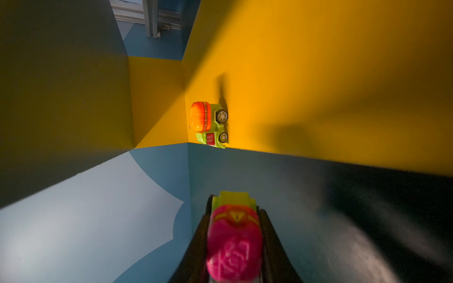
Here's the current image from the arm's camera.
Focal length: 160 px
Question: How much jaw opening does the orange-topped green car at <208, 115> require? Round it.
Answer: It's about 4 cm across.

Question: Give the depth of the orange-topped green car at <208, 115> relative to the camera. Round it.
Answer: 16 cm from the camera.

